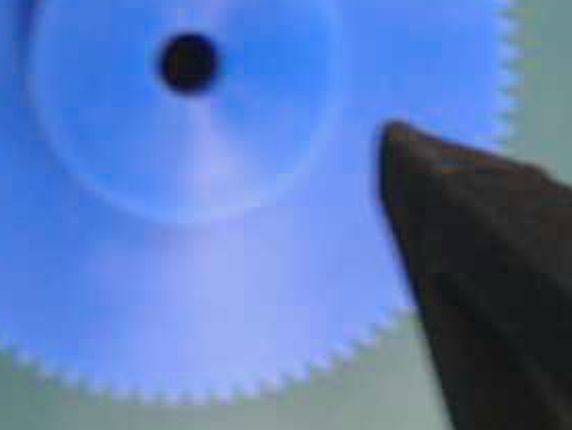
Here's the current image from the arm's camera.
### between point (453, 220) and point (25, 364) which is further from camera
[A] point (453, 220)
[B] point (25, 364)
B

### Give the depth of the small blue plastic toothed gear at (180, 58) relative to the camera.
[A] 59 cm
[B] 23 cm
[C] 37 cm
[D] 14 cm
B

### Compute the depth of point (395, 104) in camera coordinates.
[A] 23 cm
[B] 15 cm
A

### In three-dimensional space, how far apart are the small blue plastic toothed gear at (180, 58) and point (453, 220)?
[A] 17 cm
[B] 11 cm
B

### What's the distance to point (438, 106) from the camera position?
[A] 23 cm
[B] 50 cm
A

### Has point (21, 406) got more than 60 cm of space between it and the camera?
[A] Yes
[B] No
B

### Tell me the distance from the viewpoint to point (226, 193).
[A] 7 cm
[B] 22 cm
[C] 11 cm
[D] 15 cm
B

